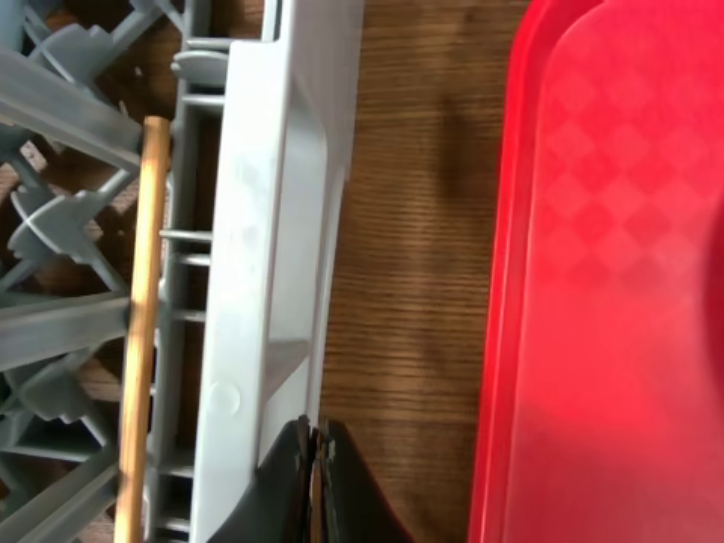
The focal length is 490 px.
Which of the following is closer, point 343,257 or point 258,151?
point 258,151

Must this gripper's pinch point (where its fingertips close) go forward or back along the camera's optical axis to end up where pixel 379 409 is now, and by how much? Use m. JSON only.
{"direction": "forward", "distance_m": 0.075}

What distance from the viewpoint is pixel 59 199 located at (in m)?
0.148

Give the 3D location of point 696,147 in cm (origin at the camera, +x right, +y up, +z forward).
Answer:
(11.0, 4.1, 17.1)

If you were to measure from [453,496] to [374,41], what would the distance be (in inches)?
6.23

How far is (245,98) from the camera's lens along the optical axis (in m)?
0.079

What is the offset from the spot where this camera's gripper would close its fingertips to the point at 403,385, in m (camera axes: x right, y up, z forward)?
(0.024, -0.005, 0.075)

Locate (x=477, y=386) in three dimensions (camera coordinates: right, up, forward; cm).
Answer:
(3.9, -3.9, 17.0)

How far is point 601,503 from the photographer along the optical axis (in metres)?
0.173

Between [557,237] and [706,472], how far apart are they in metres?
0.093

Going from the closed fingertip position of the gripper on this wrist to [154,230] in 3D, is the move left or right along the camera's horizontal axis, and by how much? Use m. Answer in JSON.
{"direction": "left", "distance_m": 0.050}

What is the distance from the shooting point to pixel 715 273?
171mm

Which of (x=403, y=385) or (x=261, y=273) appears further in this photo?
(x=403, y=385)

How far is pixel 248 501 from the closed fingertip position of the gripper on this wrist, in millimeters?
33

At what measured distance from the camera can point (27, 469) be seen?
6.45 inches

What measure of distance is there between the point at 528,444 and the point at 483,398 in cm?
2.3

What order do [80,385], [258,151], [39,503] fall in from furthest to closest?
[80,385]
[39,503]
[258,151]

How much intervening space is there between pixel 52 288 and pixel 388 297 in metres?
0.120

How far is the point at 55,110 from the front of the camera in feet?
0.356

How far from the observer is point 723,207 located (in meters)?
0.171

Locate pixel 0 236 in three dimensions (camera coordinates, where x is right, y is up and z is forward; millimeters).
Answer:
(-132, 13, 166)

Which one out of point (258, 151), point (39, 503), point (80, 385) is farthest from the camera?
point (80, 385)

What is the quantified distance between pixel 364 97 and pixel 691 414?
0.503 feet

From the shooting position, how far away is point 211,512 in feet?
0.266

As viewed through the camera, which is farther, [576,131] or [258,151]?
[576,131]

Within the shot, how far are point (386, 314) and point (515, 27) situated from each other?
4.16 inches

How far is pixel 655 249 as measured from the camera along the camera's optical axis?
17.3 centimetres
